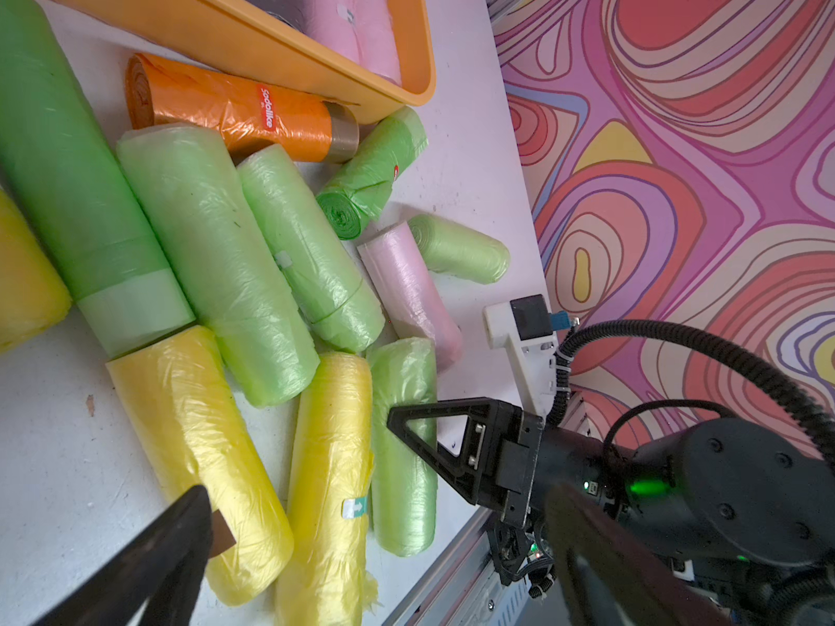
The lateral shift required before the jaws line up with the yellow roll at (x=208, y=445) is 80mm to the left.
Centering the claw on the orange-yellow storage box at (x=251, y=48) means moving it 74mm to the left and 123mm up.
In the pointing direction, the distance still to close between the jaws and the orange-yellow storage box at (x=251, y=48) is 190mm.
Along the camera's viewing axis, the yellow roll at (x=208, y=445) is 167mm out.
